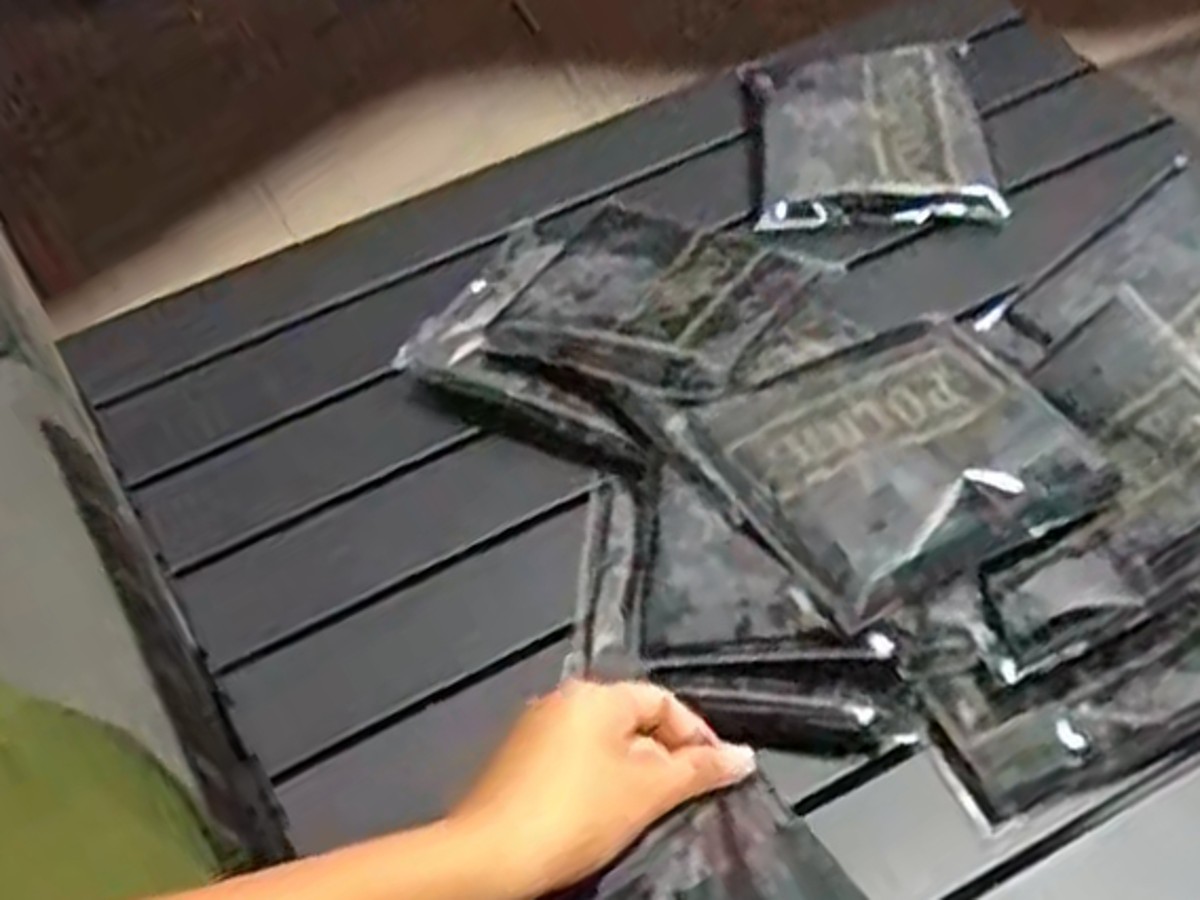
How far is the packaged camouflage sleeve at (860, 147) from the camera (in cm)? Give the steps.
Endpoints: (759, 139), (987, 141)
True span ≈ 12.5 cm
Apparent span = √((987 - 759)² + (141 - 139)²) = 228 px
Focal length ≈ 1380 px
Distance from the camera = focal length · true span / apparent span = 1380 · 12.5 / 228 = 75.7 cm
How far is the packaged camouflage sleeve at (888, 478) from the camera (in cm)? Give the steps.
Endpoints: (664, 426), (1113, 486)
True span ≈ 18.5 cm
Apparent span = √((1113 - 664)² + (486 - 426)²) = 453 px
Distance from the camera = focal length · true span / apparent span = 1380 · 18.5 / 453 = 56.4 cm
